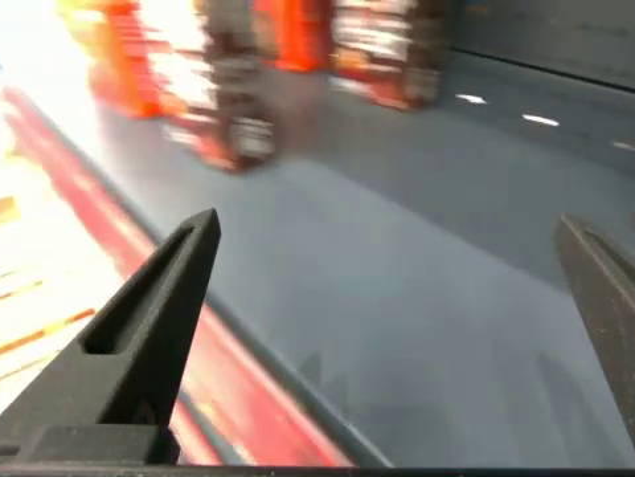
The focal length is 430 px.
Give me the depth of point x=561, y=445. [centimeters] Return JSON.
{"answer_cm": 17.6}
Estimate the camera's range to point x=375, y=410. [centimeters] Return JSON.
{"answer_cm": 19.7}
Please report the distance between the lens and point x=225, y=158. [centimeters] Return JSON.
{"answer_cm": 33.3}
Could you estimate how far point x=409, y=227 is from the camera, in centimeters? Return JSON.
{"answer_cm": 29.3}
